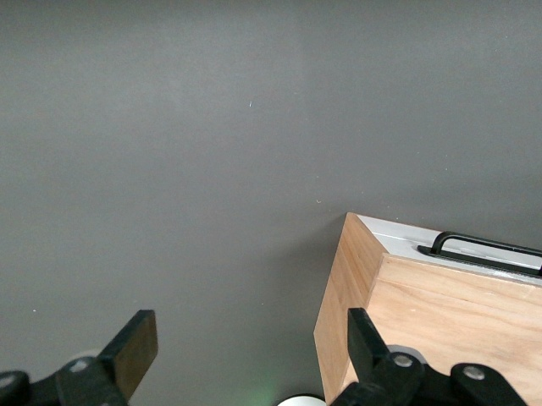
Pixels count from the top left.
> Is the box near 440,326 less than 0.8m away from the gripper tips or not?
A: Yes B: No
A
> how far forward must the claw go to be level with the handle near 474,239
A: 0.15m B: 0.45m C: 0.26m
C
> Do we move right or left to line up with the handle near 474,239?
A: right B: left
A
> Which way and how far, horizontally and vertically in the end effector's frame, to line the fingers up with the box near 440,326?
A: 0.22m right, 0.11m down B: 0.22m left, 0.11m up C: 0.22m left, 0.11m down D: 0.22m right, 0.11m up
A
